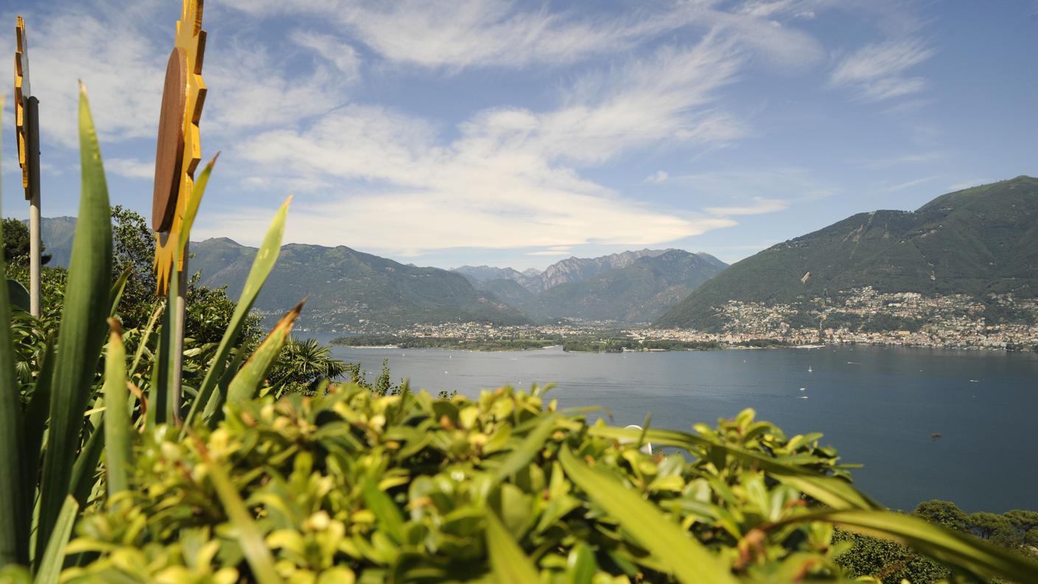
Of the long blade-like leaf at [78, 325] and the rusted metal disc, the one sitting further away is the rusted metal disc.
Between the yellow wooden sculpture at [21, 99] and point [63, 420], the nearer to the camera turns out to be point [63, 420].
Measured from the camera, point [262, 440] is 56.3 centimetres away.
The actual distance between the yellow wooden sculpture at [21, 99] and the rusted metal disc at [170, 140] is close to 87.1 centimetres.
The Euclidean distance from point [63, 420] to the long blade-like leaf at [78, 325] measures 10.5 centimetres.
